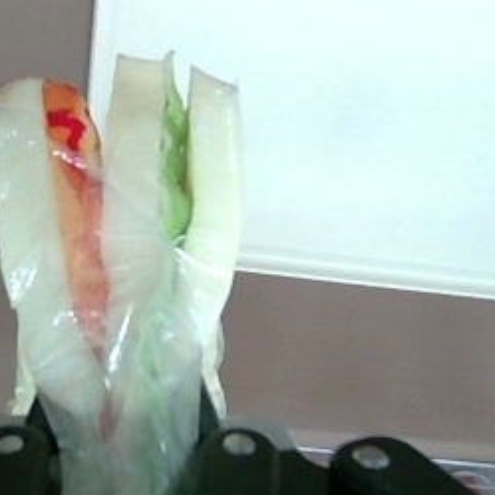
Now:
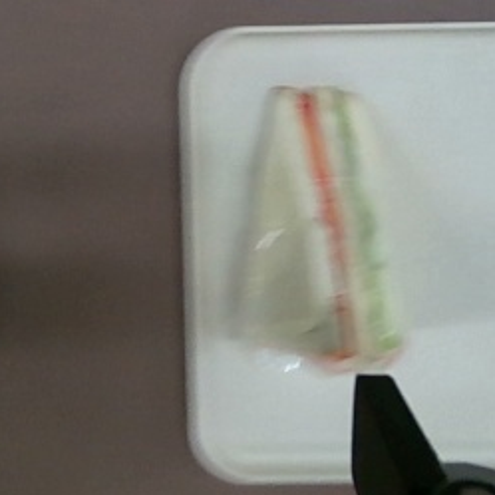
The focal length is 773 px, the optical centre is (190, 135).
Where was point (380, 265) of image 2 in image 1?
[237, 100]
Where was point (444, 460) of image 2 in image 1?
[269, 260]
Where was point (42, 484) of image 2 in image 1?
out of view
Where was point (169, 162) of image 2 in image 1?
out of view
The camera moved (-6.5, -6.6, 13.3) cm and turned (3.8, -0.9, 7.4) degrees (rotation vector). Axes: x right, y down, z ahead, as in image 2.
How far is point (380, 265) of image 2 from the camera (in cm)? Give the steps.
Match in image 1: (237, 100)
Lens distortion: small
With the camera's turn undone = (237, 100) rotated by (-3.8, 0.9, -7.4) degrees = (248, 145)
Shift in x = 248 − 380 = -132 px
Pixels from centre = 248 − 190 = 58 px
Depth = (focal length × move right − pixels from centre × move ahead) ÷ shift = (773 × (-6.5) − 58 × 13.3) ÷ (-132) = (-5024.5 − 771.4) ÷ (-132) = -5795.9 ÷ (-132) = 43.9 cm
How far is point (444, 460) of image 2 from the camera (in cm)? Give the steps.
Match in image 1: (269, 260)
Lens distortion: small
With the camera's turn undone = (269, 260) rotated by (-3.8, 0.9, -7.4) degrees = (301, 301)
Shift in y = 301 − 460 = -159 px
Pixels from centre = 301 − 135 = 166 px
Depth = (focal length × move down − pixels from centre × move ahead) ÷ shift = (773 × (-6.6) − 166 × 13.3) ÷ (-159) = (-5101.8 − 2207.8) ÷ (-159) = -7309.6 ÷ (-159) = 46.0 cm
